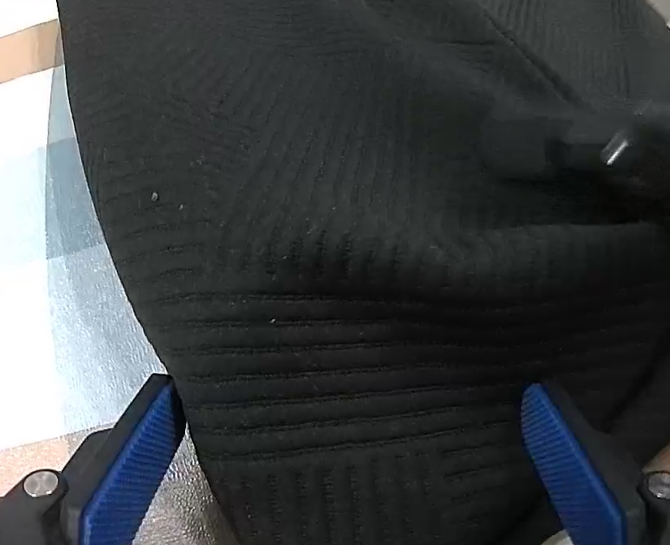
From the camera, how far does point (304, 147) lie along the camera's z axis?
15.5 centimetres

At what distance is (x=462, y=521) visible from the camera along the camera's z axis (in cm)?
10.7

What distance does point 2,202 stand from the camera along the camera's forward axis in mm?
174

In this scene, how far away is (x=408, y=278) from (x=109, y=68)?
148mm

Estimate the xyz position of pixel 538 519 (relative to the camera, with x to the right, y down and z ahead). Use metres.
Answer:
(0.055, 0.068, 0.115)

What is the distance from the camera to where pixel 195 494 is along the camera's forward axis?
127mm

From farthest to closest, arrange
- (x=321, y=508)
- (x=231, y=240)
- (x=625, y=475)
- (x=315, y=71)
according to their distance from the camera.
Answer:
1. (x=315, y=71)
2. (x=231, y=240)
3. (x=321, y=508)
4. (x=625, y=475)

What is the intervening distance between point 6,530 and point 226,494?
5.3 cm

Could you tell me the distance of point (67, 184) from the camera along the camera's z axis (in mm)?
182

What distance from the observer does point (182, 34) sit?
189mm

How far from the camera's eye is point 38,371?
0.459 ft

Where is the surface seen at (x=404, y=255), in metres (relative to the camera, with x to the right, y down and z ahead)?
(0.017, -0.004, 0.119)

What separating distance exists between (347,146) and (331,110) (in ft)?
0.066

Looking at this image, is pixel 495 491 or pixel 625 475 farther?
pixel 495 491

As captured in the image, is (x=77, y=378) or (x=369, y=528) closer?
(x=369, y=528)

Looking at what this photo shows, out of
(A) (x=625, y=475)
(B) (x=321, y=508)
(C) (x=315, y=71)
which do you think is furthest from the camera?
(C) (x=315, y=71)

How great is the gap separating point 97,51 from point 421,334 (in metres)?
0.176

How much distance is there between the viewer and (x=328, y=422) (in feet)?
0.356

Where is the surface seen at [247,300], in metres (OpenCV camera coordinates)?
(-0.021, 0.007, 0.116)

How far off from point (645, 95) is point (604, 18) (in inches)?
3.29

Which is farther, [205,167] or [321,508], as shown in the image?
[205,167]

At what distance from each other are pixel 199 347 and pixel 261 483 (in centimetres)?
3.4

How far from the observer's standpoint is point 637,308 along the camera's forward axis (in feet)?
0.408
